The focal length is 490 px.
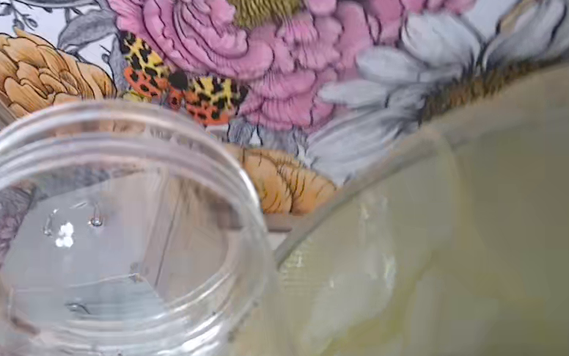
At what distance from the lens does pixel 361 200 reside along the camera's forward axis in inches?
11.86

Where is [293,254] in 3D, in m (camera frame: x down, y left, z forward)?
(0.041, -0.003, 0.291)

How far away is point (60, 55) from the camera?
0.589 m

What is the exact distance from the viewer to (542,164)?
0.979 feet

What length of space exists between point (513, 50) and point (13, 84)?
57.0cm

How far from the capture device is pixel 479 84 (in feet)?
1.668

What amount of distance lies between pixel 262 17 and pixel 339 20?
66 mm

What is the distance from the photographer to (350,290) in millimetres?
304

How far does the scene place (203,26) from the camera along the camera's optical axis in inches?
20.46

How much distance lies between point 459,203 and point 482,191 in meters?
0.011

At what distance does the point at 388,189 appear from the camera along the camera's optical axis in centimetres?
30.3

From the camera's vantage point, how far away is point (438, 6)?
46.6cm

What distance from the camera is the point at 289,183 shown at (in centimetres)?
67.9

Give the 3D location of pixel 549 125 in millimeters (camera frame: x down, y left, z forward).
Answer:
(-18, -112, 288)

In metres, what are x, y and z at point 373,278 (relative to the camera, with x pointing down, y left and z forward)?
(0.055, -0.047, 0.311)
